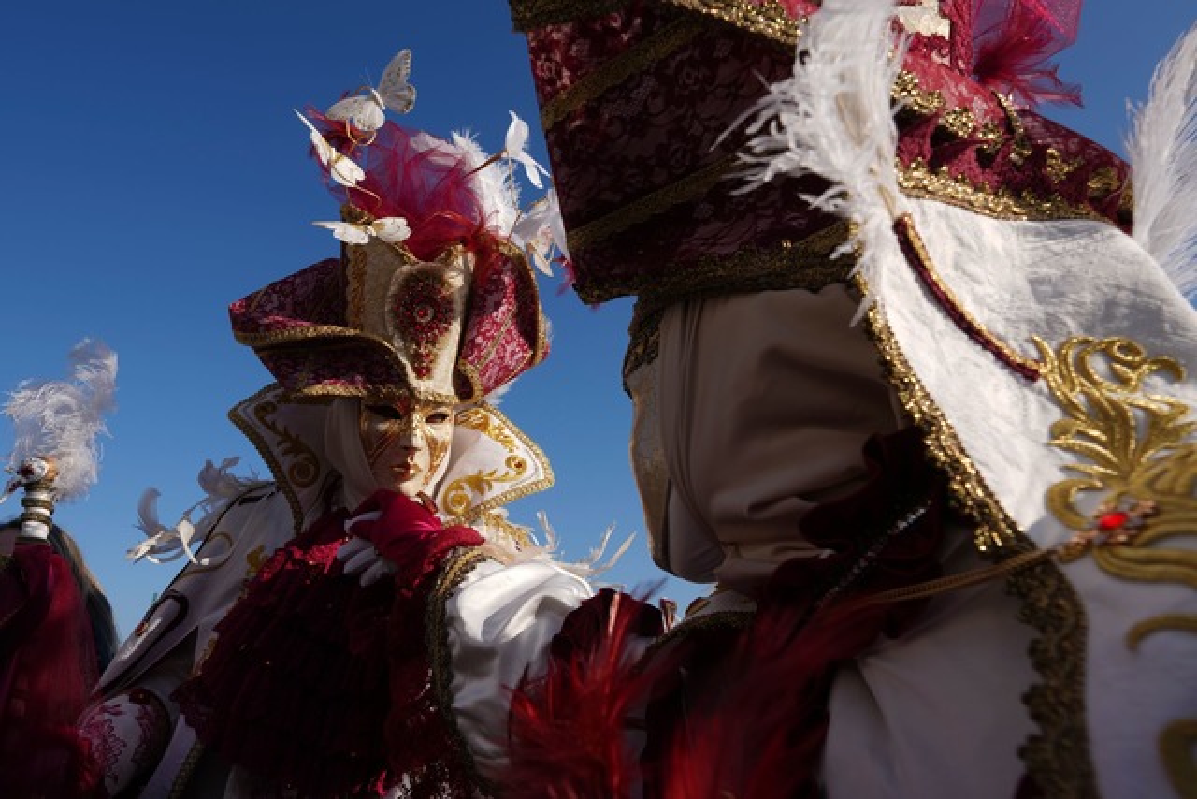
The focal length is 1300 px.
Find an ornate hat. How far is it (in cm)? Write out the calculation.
Position in the image: (403, 276)
Endpoints: (317, 395), (504, 152)
Span in pixels = sqrt((504 - 317)^2 + (395 - 152)^2) = 307 px
Actual span ≈ 55.7 cm
Distance from the camera = focal length * actual span / span in pixels = 1300 * 55.7 / 307 = 235.9 cm
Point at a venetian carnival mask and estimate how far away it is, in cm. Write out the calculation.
Position in the image: (406, 442)
Endpoints: (403, 401), (410, 494)
Span in pixels = sqrt((410 - 403)^2 + (494 - 401)^2) = 93 px
Actual span ≈ 16.4 cm
Distance from the camera = focal length * actual span / span in pixels = 1300 * 16.4 / 93 = 229.2 cm
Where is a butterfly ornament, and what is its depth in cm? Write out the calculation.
Position in the image: (369, 231)
Endpoints: (313, 223), (410, 231)
Span in pixels = sqrt((410 - 313)^2 + (231 - 223)^2) = 97 px
Actual span ≈ 17.0 cm
Distance from the camera = focal length * actual span / span in pixels = 1300 * 17.0 / 97 = 227.8 cm
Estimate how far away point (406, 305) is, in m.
2.300
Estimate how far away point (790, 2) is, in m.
1.288
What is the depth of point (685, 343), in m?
1.381
